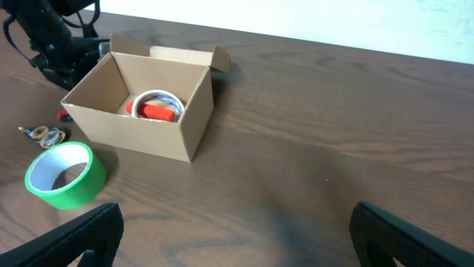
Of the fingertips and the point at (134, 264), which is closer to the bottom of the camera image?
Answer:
the point at (134, 264)
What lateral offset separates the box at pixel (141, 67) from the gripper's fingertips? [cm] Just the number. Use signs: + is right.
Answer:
-17.6
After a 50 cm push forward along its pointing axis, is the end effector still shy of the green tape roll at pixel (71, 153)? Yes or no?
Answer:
no
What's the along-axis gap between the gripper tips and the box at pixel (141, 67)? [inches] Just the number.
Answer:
14.9
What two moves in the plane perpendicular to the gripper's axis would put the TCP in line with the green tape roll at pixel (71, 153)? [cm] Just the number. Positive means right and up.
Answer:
-26.0, -11.5
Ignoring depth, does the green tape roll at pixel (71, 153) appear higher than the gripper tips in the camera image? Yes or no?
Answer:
yes
